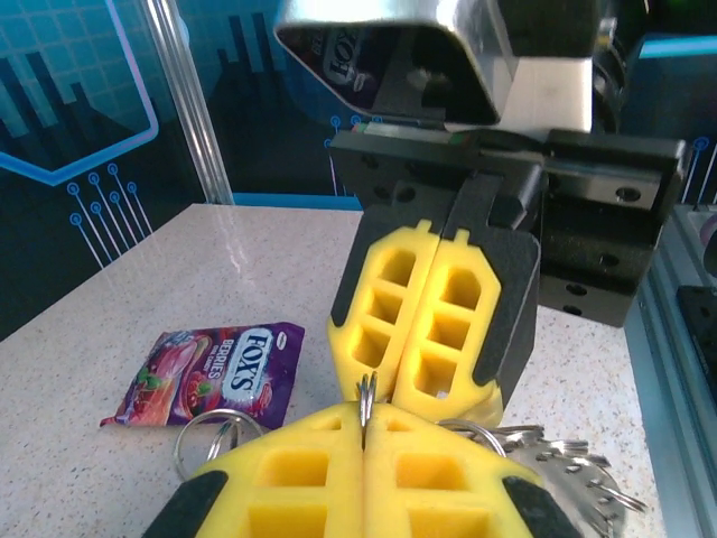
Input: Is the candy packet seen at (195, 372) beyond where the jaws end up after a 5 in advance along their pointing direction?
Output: yes
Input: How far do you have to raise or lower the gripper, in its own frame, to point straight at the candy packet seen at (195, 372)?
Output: Shift 20.0 cm down.
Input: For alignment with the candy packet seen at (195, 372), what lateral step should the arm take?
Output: About 15.9 cm left, I think.
